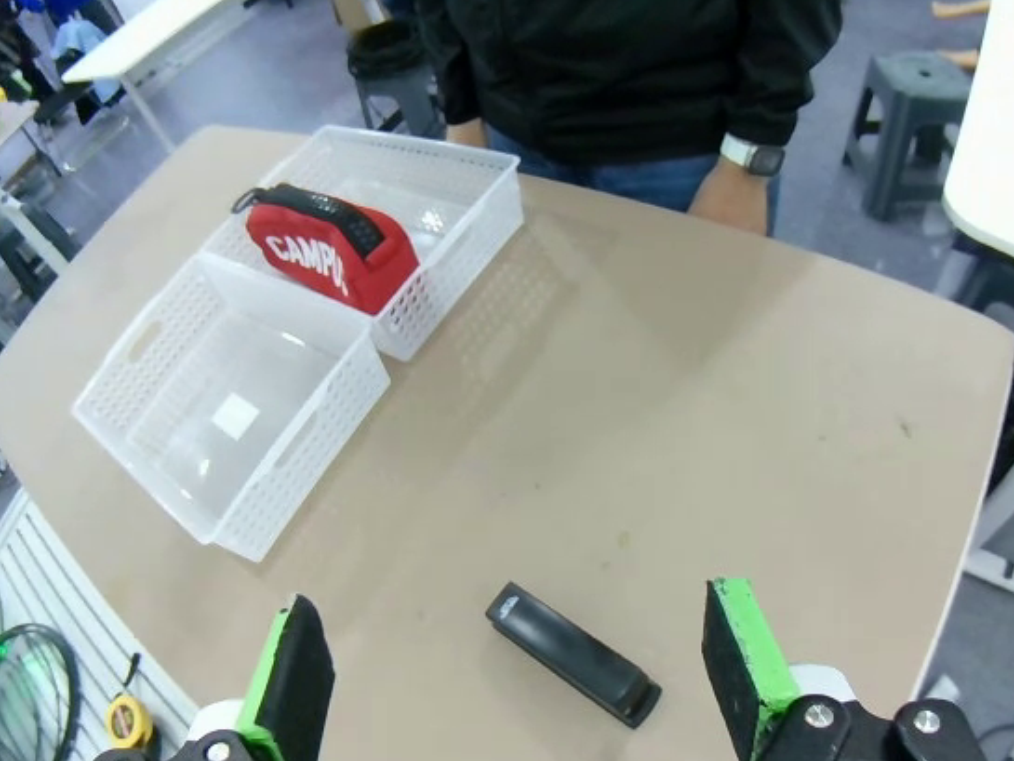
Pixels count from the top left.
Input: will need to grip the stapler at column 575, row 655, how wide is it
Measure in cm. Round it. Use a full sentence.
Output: Side to side, the width of the stapler at column 575, row 655 is about 3 centimeters.
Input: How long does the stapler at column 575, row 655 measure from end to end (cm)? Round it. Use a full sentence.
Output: The length of the stapler at column 575, row 655 is about 12 centimeters.
